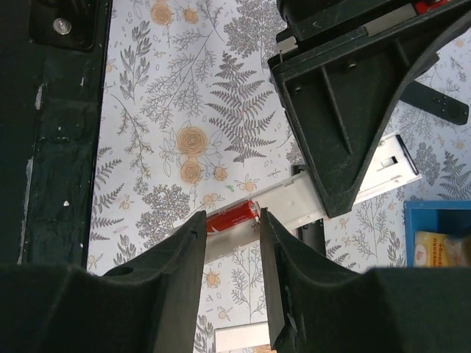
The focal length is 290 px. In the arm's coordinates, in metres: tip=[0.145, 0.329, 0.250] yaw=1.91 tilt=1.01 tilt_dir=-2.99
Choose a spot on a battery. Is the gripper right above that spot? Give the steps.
Battery: pixel (243, 212)
Where the gripper would land: (220, 216)
Error right in the image ≈ 0.012 m
Error up in the image ≈ 0.002 m
Image right, in the arm's axes = (cos(yaw), sin(yaw)) = (cos(1.91), sin(1.91)) = (-0.333, 0.943)
Image up, in the arm's axes = (-sin(yaw), cos(yaw)) = (-0.943, -0.333)
Move = error right * image right + error up * image up = 0.012 * (-0.333, 0.943) + 0.002 * (-0.943, -0.333) = (-0.006, 0.011) m
New position = tip + move = (0.145, 0.329) + (-0.006, 0.011) = (0.139, 0.340) m
Length of the move = sqrt((-0.006)^2 + 0.011^2) = 0.013 m
Lined up (within 0.02 m)? 0.013 < 0.02, so yes
